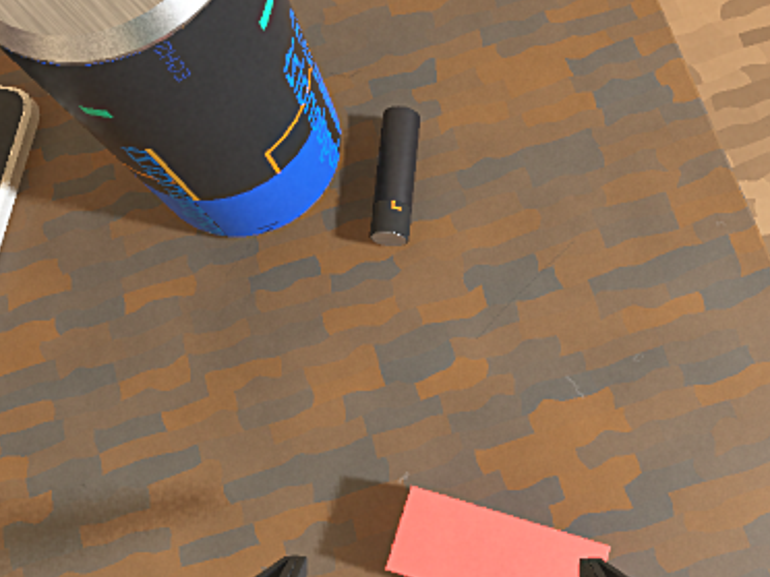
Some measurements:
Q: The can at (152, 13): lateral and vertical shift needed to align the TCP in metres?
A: 0.066 left, 0.121 up
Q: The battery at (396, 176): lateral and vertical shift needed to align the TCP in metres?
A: 0.016 left, 0.093 up
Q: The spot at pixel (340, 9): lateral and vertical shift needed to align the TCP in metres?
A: 0.041 left, 0.163 up
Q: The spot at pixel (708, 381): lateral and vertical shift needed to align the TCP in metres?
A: 0.092 right, 0.022 up
